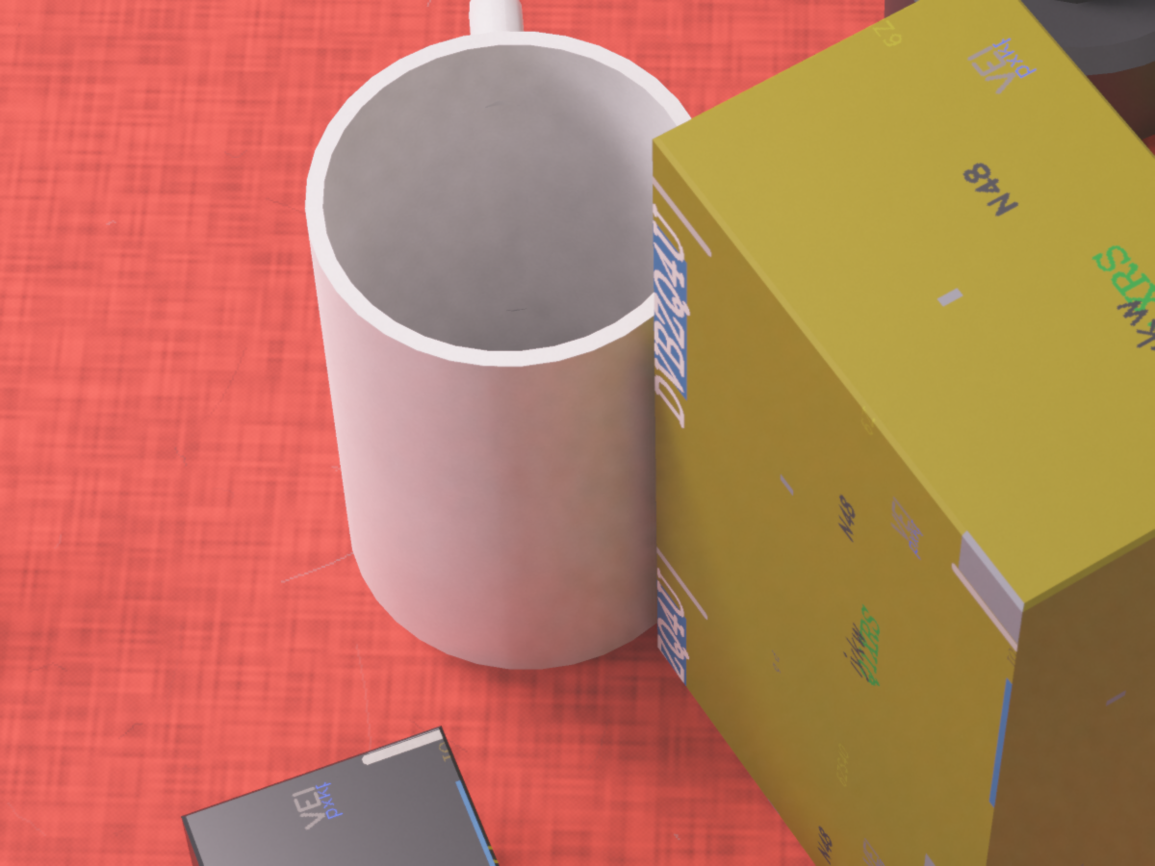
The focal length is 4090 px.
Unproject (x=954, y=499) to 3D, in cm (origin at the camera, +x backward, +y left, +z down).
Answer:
(-61.0, -5.6, 1.0)

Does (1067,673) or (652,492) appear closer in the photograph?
(1067,673)

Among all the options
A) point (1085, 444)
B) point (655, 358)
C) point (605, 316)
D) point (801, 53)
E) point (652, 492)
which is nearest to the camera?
point (1085, 444)

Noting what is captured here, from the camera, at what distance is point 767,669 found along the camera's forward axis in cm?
73.0

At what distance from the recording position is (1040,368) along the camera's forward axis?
62.2 cm

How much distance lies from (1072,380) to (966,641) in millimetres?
43

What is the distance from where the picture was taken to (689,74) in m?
0.862

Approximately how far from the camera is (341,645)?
31.15 inches

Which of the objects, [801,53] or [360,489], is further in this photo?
[801,53]

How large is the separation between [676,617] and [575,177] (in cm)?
8.4

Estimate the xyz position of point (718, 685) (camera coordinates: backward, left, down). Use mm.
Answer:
(-764, -26, 47)

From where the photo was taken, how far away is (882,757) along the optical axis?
0.695 m

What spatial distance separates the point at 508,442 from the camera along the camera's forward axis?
2.351 feet

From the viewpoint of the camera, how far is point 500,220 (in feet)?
2.553

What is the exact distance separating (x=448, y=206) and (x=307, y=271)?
75 millimetres

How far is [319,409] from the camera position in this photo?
2.689ft

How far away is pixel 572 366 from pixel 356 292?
0.040m
